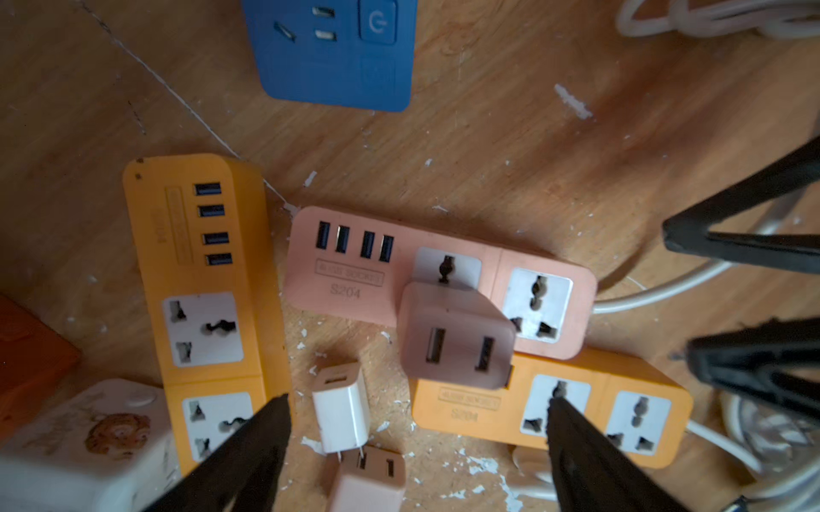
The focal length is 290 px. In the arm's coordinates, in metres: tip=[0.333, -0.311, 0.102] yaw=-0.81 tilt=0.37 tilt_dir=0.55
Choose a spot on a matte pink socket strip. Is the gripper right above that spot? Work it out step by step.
Matte pink socket strip: at (355, 266)
Going straight down, the gripper lands at: (404, 320)
Offset right in the image ≈ -0.025 m
Offset up in the image ≈ 0.038 m
Image right, in the arm's axes = (cos(yaw), sin(yaw)) = (cos(-0.81), sin(-0.81)) = (0.689, -0.724)
Image up, in the arm's axes = (-sin(yaw), cos(yaw)) = (0.724, 0.689)
Move = offset right × image right + offset up × image up = -0.025 × (0.689, -0.724) + 0.038 × (0.724, 0.689) = (0.010, 0.044) m
Target = tip + move = (0.333, -0.311) + (0.010, 0.044) = (0.343, -0.267) m
Length of the move = √(0.010² + 0.044²) = 0.045 m
Lined up (within 0.02 m)? 0.045 ≥ 0.02, so no
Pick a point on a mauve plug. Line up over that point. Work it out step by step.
Mauve plug: at (456, 336)
Going straight down, the gripper lands at: (404, 320)
Offset right in the image ≈ 0.015 m
Offset up in the image ≈ 0.020 m, ignoring height (the point only appears below the landing spot because of the viewpoint)
Image right, in the arm's axes = (cos(yaw), sin(yaw)) = (cos(-0.81), sin(-0.81)) = (0.689, -0.724)
Image up, in the arm's axes = (-sin(yaw), cos(yaw)) = (0.724, 0.689)
Move = offset right × image right + offset up × image up = 0.015 × (0.689, -0.724) + 0.020 × (0.724, 0.689) = (0.025, 0.003) m
Target = tip + move = (0.333, -0.311) + (0.025, 0.003) = (0.358, -0.308) m
Length of the move = √(0.025² + 0.003²) = 0.025 m
Lined up already (within 0.02 m)? 0.025 ≥ 0.02, so no
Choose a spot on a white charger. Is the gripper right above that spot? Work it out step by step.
White charger: at (340, 412)
Going straight down, the gripper lands at: (404, 320)
Offset right in the image ≈ -0.037 m
Offset up in the image ≈ -0.040 m
Image right, in the arm's axes = (cos(yaw), sin(yaw)) = (cos(-0.81), sin(-0.81)) = (0.689, -0.724)
Image up, in the arm's axes = (-sin(yaw), cos(yaw)) = (0.724, 0.689)
Move = offset right × image right + offset up × image up = -0.037 × (0.689, -0.724) + (-0.040) × (0.724, 0.689) = (-0.054, -0.001) m
Target = tip + move = (0.333, -0.311) + (-0.054, -0.001) = (0.279, -0.312) m
Length of the move = √((-0.054)² + (-0.001)²) = 0.054 m
Lined up (within 0.02 m)? 0.054 ≥ 0.02, so no
